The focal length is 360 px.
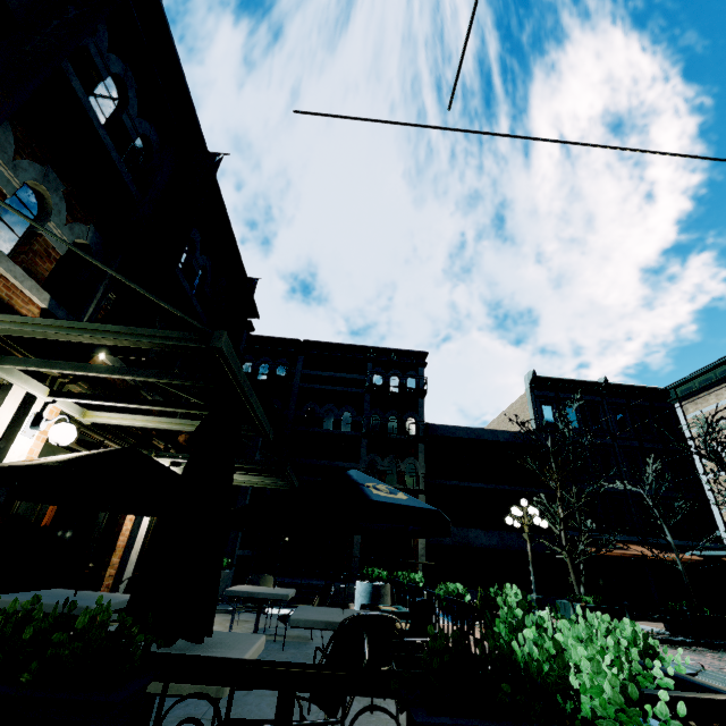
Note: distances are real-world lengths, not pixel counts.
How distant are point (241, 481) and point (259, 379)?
32.0 feet

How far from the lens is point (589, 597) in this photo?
12.1 metres

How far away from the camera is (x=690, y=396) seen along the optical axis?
68.2 ft

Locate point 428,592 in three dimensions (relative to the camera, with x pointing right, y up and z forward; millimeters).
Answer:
(1207, -4252, 6719)

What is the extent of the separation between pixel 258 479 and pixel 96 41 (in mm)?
9033

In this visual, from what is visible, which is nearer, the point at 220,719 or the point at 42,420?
the point at 220,719

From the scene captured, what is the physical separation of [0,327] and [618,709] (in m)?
4.92

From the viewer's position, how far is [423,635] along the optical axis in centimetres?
492

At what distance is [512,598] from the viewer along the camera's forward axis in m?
4.04

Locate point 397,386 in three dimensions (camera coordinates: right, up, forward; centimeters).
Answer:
(182, -122, 1909)

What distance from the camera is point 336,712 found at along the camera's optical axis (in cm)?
228

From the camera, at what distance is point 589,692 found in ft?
4.29

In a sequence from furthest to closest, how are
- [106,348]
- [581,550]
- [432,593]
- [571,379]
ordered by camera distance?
[571,379] > [581,550] > [432,593] > [106,348]

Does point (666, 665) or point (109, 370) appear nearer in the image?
point (666, 665)

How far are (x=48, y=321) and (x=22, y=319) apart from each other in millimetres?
235

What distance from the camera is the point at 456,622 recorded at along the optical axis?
16.9 feet

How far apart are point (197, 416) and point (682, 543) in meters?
26.6

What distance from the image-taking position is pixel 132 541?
7.68 meters

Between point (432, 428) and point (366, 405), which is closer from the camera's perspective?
point (366, 405)

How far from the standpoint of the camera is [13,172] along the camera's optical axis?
4410mm

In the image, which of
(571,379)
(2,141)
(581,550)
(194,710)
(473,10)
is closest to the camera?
(473,10)

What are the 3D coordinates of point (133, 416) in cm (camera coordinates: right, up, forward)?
(-363, -85, 574)

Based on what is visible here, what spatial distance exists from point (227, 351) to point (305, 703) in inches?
155
